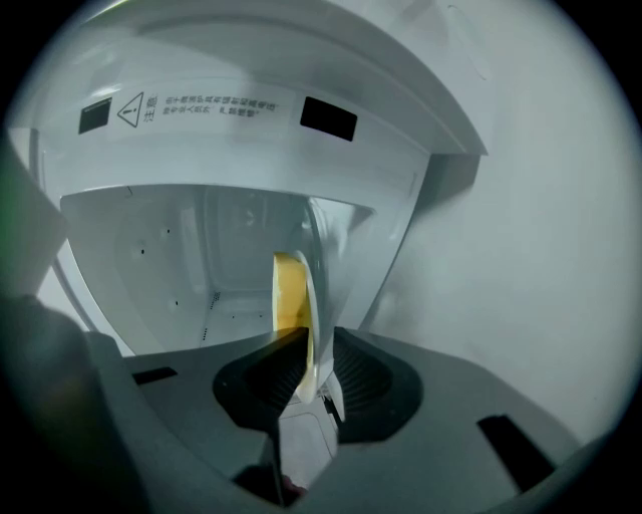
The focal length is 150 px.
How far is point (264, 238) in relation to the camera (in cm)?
31.7

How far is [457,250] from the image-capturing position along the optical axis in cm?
7.1

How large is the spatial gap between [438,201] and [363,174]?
0.059m

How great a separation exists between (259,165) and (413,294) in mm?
121

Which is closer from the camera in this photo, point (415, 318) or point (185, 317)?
point (415, 318)

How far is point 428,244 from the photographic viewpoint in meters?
0.090

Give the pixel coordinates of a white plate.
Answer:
(311,301)

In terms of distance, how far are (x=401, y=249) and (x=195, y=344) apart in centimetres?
34.1

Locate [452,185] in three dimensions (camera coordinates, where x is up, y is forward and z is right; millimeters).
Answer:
(44, 71, 81)

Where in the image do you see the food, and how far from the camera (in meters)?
(290, 296), 0.114 meters

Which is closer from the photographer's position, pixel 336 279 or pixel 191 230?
pixel 336 279

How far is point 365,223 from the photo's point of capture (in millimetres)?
86

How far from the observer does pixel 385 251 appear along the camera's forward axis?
0.095 meters

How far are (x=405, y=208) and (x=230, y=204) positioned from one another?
0.998 feet

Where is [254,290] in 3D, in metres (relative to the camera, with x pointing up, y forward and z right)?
(-0.090, 0.368, -0.173)

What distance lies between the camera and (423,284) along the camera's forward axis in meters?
0.092

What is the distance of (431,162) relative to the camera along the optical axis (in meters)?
0.081

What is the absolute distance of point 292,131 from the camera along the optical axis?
0.047 m

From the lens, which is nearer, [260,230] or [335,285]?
[335,285]
